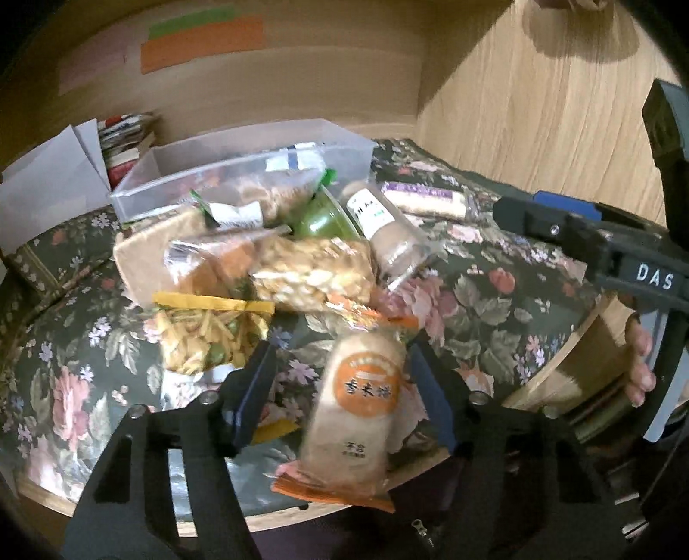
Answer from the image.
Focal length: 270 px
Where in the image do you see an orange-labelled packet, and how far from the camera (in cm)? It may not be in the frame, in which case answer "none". x=362, y=396, 10.3cm
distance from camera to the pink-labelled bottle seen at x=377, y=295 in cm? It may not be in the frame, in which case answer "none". none
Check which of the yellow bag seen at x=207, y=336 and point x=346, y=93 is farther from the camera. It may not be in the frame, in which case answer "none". Seen from the camera, of the yellow bag seen at x=207, y=336 and point x=346, y=93 the further one is point x=346, y=93.
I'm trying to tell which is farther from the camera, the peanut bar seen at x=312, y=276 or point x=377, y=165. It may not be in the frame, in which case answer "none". Of the pair the peanut bar seen at x=312, y=276 and point x=377, y=165, the one farther out is point x=377, y=165.
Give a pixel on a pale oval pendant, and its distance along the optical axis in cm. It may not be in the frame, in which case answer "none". none
